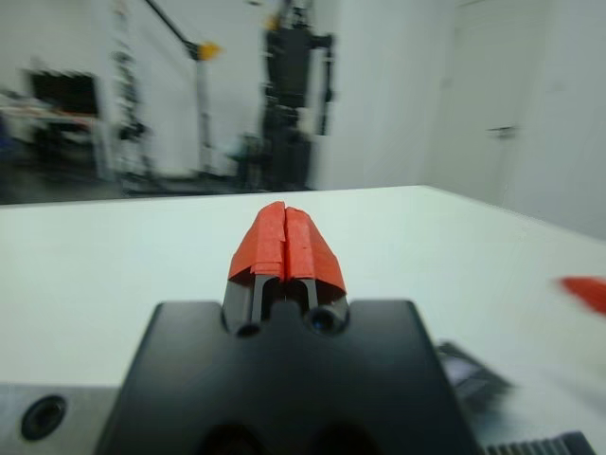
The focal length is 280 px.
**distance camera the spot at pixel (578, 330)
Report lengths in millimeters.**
311

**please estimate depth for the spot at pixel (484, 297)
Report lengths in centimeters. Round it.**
36

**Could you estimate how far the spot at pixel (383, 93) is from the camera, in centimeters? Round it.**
264

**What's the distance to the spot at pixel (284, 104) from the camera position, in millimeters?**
1405

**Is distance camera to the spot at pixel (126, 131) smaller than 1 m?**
No.

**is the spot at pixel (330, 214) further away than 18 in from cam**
Yes.

